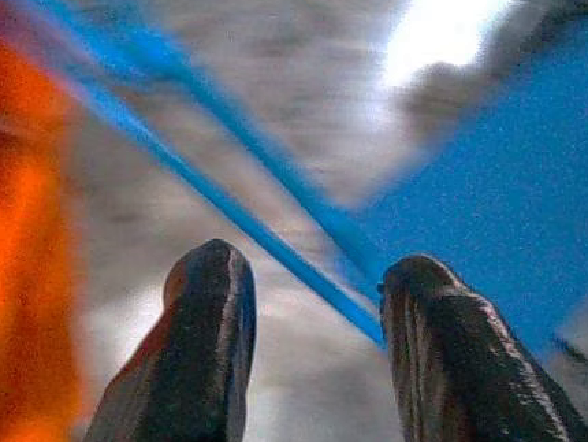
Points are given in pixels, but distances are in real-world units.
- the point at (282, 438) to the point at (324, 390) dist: 120 millimeters.
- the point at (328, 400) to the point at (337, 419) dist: 35 millimeters.
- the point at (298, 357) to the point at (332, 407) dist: 104 millimeters.
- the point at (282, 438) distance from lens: 890 millimeters.
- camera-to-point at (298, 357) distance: 980 millimeters.
